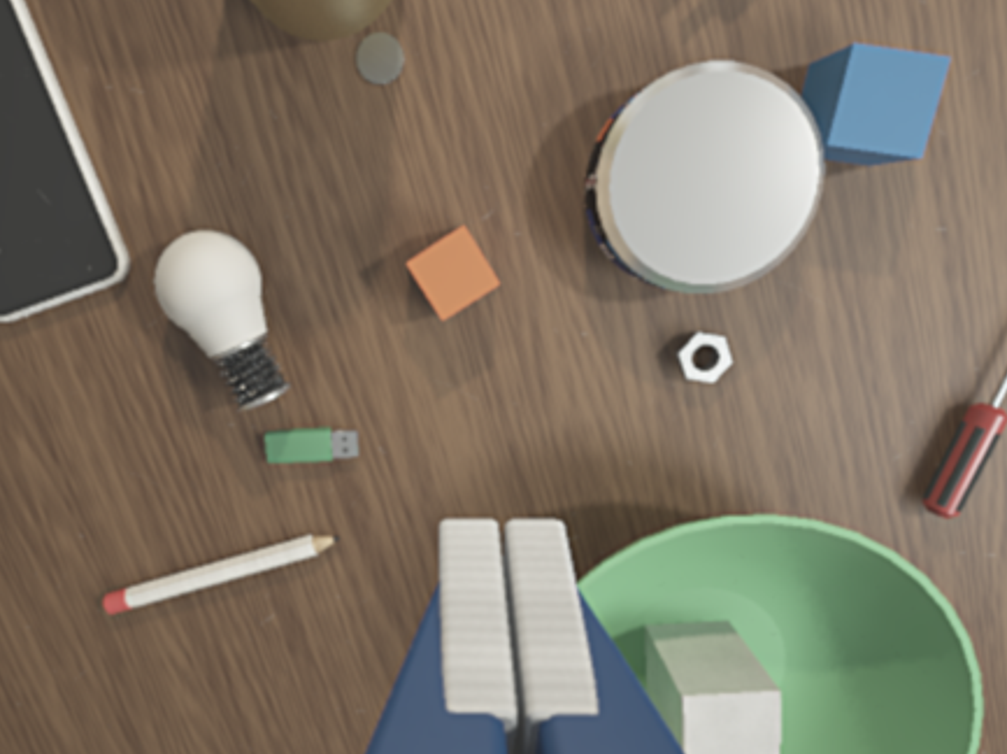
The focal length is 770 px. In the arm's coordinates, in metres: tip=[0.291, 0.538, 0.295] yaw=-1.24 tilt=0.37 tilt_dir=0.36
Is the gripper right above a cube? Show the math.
Cube: at (452, 273)
Going straight down, the gripper lands at: (459, 343)
Offset right in the picture ≈ -0.004 m
Offset up in the picture ≈ 0.032 m
Picture right, in the arm's axes = (cos(yaw), sin(yaw)) = (cos(-1.24), sin(-1.24)) = (0.325, -0.946)
Picture up, in the arm's axes = (-sin(yaw), cos(yaw)) = (0.946, 0.325)
Move = offset right · picture right + offset up · picture up = -0.004 · (0.325, -0.946) + 0.032 · (0.946, 0.325) = (0.029, 0.014) m
Target = tip + move = (0.291, 0.538) + (0.029, 0.014) = (0.320, 0.552) m
Distance to move = √(0.029² + 0.014²) = 0.032 m
Lined up (within 0.02 m)? 0.032 ≥ 0.02, so no
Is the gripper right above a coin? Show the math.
Coin: at (380, 59)
Going straight down, the gripper lands at: (459, 343)
Offset right in the picture ≈ -0.035 m
Offset up in the picture ≈ 0.118 m
Picture right, in the arm's axes = (cos(yaw), sin(yaw)) = (cos(-1.24), sin(-1.24)) = (0.325, -0.946)
Picture up, in the arm's axes = (-sin(yaw), cos(yaw)) = (0.946, 0.325)
Move = offset right · picture right + offset up · picture up = -0.035 · (0.325, -0.946) + 0.118 · (0.946, 0.325) = (0.100, 0.071) m
Target = tip + move = (0.291, 0.538) + (0.100, 0.071) = (0.391, 0.609) m
Distance to move = √(0.100² + 0.071²) = 0.123 m
Lined up (within 0.02 m)? 0.123 ≥ 0.02, so no
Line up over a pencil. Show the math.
Pencil: at (217, 573)
Going straight down, the gripper lands at: (459, 343)
Offset right in the picture ≈ -0.114 m
Offset up in the picture ≈ -0.109 m
Picture right, in the arm's axes = (cos(yaw), sin(yaw)) = (cos(-1.24), sin(-1.24)) = (0.325, -0.946)
Picture up, in the arm's axes = (-sin(yaw), cos(yaw)) = (0.946, 0.325)
Move = offset right · picture right + offset up · picture up = -0.114 · (0.325, -0.946) + (-0.109) · (0.946, 0.325) = (-0.140, 0.072) m
Target = tip + move = (0.291, 0.538) + (-0.140, 0.072) = (0.151, 0.610) m
Distance to move = √((-0.140)² + 0.072²) = 0.157 m
Lined up before moving (within 0.02 m)? 0.157 ≥ 0.02, so no
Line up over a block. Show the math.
Block: at (717, 706)
Going straight down, the gripper lands at: (459, 343)
Offset right in the picture ≈ 0.103 m
Offset up in the picture ≈ -0.138 m
Picture right, in the arm's axes = (cos(yaw), sin(yaw)) = (cos(-1.24), sin(-1.24)) = (0.325, -0.946)
Picture up, in the arm's axes = (-sin(yaw), cos(yaw)) = (0.946, 0.325)
Move = offset right · picture right + offset up · picture up = 0.103 · (0.325, -0.946) + (-0.138) · (0.946, 0.325) = (-0.097, -0.142) m
Target = tip + move = (0.291, 0.538) + (-0.097, -0.142) = (0.194, 0.396) m
Distance to move = √((-0.097)² + (-0.142)²) = 0.172 m
Lined up before moving (within 0.02 m)? 0.172 ≥ 0.02, so no
